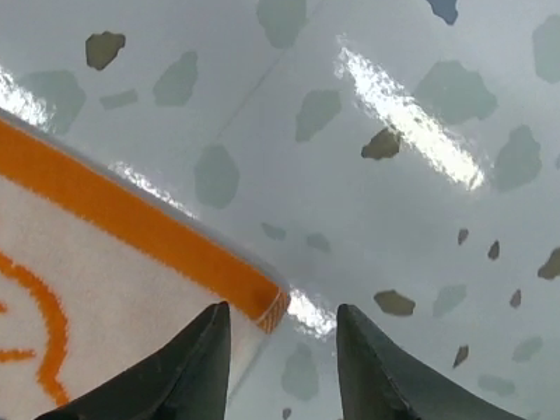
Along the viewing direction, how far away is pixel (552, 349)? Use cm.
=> about 18.3 centimetres
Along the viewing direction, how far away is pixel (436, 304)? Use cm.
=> about 17.7 centimetres
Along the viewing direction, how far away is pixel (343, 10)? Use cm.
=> about 15.1 centimetres
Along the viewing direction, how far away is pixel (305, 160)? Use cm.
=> about 16.3 centimetres
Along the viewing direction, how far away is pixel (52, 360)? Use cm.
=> about 18.1 centimetres
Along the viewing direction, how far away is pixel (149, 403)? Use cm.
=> about 7.9 centimetres
